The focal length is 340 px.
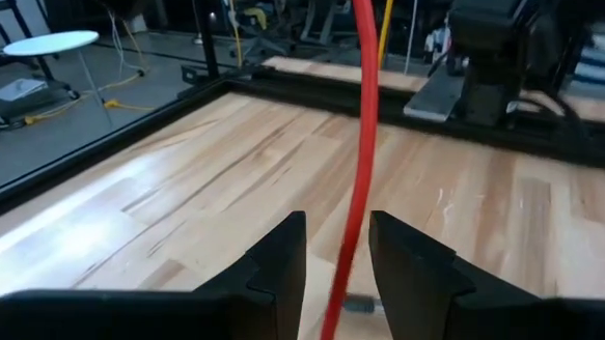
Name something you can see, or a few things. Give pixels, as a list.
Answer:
- red cord (364,124)

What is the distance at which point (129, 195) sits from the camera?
331mm

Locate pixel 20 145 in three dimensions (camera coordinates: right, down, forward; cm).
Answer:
(-185.9, -16.0, 216.0)

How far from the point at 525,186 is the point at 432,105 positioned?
143mm

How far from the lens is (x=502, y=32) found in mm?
298

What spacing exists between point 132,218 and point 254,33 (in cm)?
335.4

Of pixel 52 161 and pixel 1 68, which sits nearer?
pixel 52 161

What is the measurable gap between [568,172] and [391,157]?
167mm

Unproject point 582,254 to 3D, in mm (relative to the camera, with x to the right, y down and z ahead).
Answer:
(206, 62, 248)

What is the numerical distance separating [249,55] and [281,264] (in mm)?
3582

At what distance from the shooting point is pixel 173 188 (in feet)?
1.107

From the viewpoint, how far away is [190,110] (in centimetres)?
48.1

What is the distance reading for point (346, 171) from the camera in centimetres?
34.7

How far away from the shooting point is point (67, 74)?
3161mm

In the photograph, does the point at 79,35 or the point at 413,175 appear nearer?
the point at 413,175

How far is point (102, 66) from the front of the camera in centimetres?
348.5

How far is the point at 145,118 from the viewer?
1.419 feet

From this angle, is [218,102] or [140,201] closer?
[140,201]
